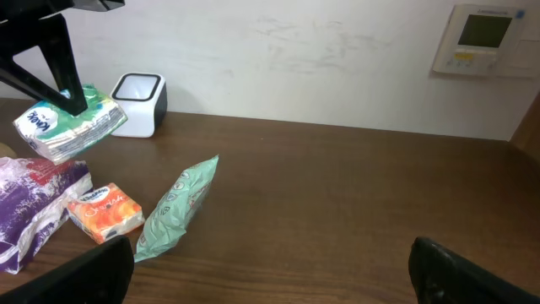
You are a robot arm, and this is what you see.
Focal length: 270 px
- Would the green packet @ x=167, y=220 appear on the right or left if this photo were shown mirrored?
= right
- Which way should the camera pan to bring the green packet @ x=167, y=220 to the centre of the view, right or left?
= left
